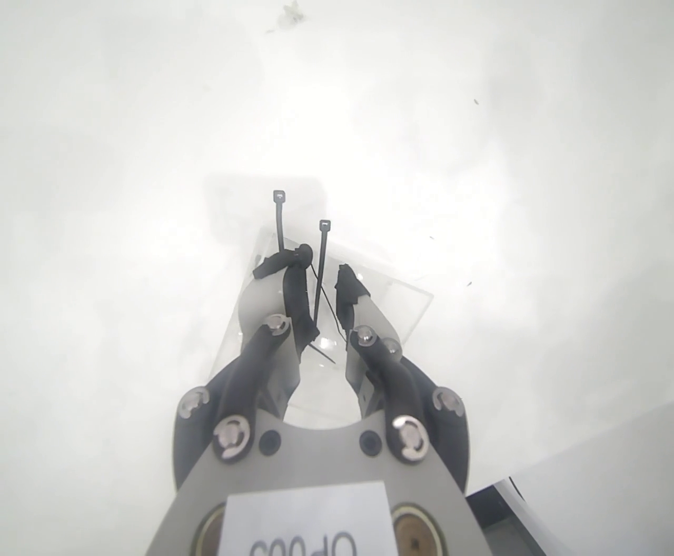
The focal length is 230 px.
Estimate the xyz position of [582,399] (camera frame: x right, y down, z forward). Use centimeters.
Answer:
(23.9, 11.4, 21.7)

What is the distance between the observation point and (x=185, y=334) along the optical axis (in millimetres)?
163

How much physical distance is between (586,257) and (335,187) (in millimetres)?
193

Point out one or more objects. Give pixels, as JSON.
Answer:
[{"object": "clear plastic block", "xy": [404, 300]}]

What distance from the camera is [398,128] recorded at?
0.14 metres

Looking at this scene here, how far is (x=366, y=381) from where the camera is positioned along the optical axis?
0.272ft

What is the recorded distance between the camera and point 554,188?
0.510 ft

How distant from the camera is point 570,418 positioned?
0.732 feet

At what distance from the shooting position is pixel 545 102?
0.14 m

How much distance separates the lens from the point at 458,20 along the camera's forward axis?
123 millimetres

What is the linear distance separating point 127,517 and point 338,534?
0.30 meters

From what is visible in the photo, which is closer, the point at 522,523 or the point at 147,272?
the point at 147,272

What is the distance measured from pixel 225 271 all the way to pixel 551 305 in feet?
0.80

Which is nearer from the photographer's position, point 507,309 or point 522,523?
point 507,309

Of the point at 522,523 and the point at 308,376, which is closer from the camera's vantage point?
the point at 308,376

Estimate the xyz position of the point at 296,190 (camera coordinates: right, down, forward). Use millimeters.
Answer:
(-17, -52, 141)

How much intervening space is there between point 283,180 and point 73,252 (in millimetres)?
134

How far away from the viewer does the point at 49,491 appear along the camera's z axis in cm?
19.5
